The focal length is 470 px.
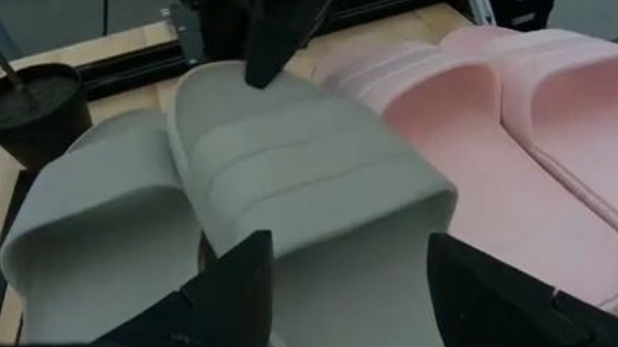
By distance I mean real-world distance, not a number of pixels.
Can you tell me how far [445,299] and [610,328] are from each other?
0.114 feet

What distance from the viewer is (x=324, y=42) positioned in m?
0.73

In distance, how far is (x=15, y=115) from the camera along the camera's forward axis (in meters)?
0.51

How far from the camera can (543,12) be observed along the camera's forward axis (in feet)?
2.91

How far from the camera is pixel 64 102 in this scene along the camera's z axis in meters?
0.50

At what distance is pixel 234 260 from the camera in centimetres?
9.0

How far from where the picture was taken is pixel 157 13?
2683 millimetres

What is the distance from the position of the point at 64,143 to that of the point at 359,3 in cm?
50.6

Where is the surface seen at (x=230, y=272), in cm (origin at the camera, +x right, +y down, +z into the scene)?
(-1.4, 1.8, 8.4)

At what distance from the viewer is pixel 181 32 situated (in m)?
0.73

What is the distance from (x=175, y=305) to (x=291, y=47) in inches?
8.75

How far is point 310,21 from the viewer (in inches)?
10.69

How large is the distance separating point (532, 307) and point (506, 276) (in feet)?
0.04

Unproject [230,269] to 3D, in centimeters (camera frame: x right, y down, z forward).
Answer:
(-1.4, 1.8, 8.6)

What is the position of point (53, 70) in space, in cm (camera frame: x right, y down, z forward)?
(-30.4, -12.2, 56.0)

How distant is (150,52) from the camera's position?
27.78 inches
